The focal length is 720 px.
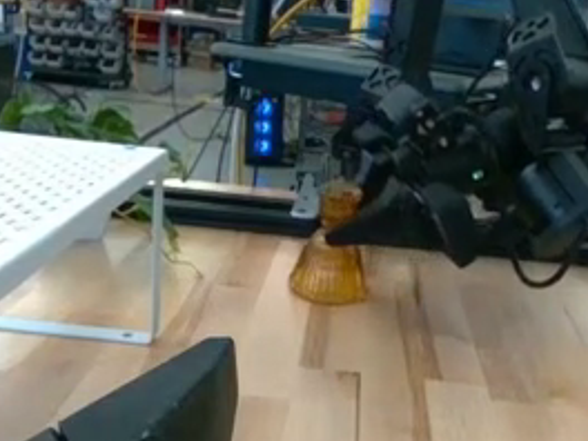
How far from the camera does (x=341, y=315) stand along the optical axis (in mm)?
583

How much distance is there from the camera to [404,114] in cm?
54.2

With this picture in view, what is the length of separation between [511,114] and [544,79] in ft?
0.12

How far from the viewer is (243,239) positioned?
71.7 cm

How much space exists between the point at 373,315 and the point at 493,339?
0.10 meters

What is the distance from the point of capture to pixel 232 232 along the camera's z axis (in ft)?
2.41

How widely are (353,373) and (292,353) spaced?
0.05 meters

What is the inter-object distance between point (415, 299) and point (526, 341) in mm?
101

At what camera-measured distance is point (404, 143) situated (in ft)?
1.79

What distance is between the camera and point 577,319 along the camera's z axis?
60.1 cm

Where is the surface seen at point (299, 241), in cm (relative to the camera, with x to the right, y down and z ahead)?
(0.8, 2.2, 72.7)

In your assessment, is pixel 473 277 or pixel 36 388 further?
pixel 473 277

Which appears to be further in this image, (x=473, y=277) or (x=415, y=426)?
(x=473, y=277)

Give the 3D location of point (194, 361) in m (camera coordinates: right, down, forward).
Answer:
(-0.013, 0.019, 0.096)

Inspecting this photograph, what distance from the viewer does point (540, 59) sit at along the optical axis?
1.628ft

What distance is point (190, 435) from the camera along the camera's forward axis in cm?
8.5

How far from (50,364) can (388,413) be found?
8.98 inches

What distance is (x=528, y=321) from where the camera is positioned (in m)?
0.59

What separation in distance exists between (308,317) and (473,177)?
170 millimetres

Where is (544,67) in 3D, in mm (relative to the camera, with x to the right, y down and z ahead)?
(176, -107, 493)
